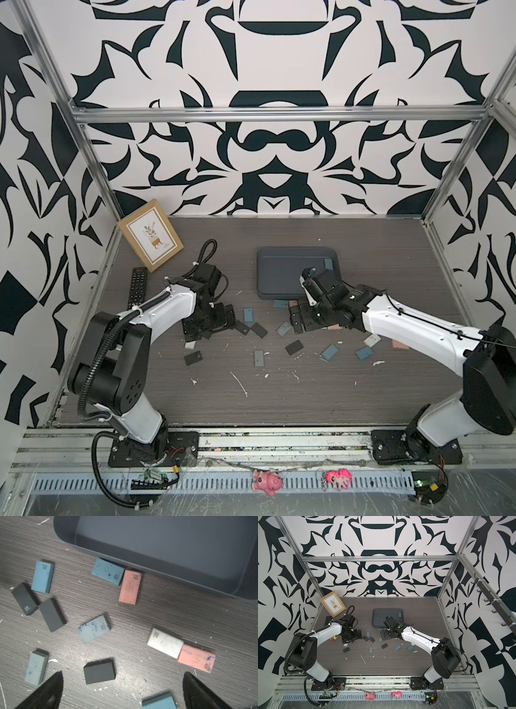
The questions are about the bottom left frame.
Tell me how far the end effector's fingertips are from the blue eraser seen at (159,705). Answer in cm.
~11.8 centimeters
how far left or right do the fingers have to go to be in line with the storage box seen at (165,534)
Answer in cm.
right by 5.5 centimeters
Give me the side offset to the dark eraser seen at (98,673), measured from the fingertips. Answer in cm.
left by 4.1 centimeters
Need the vertical delta between the gripper's pointing axis and the storage box seen at (165,534) in end-effector coordinates. Answer in cm.
up by 9.6 centimeters
Report the distance the storage box seen at (165,534) lies ahead of the fingertips along the gripper's heading. Answer in cm.
~14.3 centimeters
